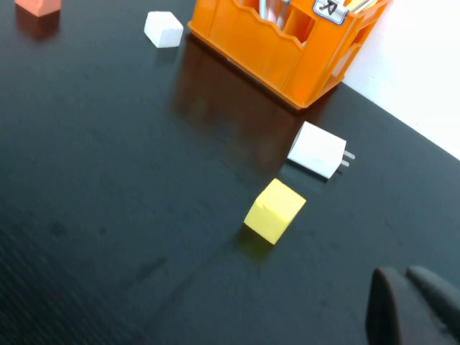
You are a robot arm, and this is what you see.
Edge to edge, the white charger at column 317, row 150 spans 5 centimetres.
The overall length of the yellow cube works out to 5 centimetres.
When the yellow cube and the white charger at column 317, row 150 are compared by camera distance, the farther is the white charger.
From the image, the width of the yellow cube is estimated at 4 centimetres.
